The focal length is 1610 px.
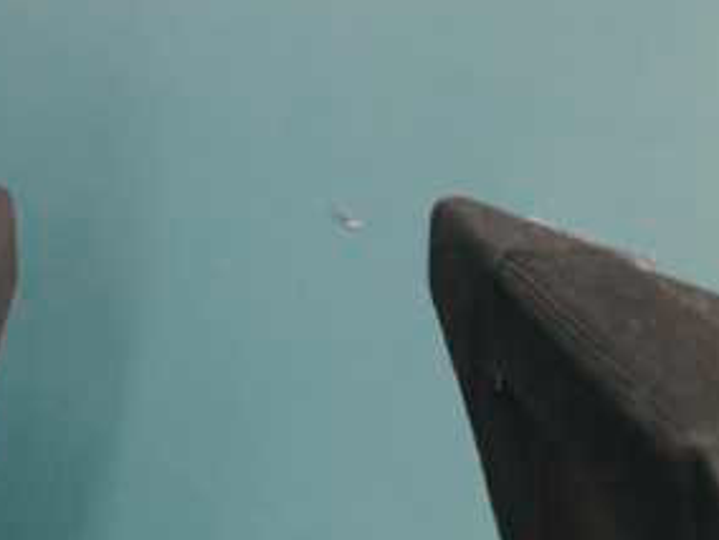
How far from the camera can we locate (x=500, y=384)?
0.15 m

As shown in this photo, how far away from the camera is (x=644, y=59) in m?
0.23

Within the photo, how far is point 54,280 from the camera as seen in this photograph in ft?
0.70

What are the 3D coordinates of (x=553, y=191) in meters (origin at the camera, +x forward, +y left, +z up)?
(0.226, -0.026, 0.011)

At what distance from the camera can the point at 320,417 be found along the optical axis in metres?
0.21

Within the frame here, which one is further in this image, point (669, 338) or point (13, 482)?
point (13, 482)

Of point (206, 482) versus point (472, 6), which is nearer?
point (206, 482)

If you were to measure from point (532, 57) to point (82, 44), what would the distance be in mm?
63

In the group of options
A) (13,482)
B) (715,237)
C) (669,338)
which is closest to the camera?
(669,338)

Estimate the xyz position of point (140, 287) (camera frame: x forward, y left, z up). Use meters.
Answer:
(0.214, 0.029, -0.002)

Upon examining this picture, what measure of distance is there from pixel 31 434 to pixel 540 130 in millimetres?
81

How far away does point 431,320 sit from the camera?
0.22m

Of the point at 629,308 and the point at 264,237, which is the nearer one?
the point at 629,308

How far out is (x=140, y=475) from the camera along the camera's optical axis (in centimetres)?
20.8

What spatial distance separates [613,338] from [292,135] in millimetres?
109

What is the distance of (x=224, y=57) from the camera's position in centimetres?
22.3

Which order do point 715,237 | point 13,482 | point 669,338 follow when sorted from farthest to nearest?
point 715,237 > point 13,482 > point 669,338

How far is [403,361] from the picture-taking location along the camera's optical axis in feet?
0.71

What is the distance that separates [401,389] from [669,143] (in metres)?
0.05

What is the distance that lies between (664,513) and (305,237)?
0.12 metres

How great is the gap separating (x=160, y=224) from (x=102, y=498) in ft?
0.12

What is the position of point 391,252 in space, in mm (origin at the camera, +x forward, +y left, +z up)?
(220, -4, 2)

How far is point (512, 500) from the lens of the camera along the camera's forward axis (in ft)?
0.47
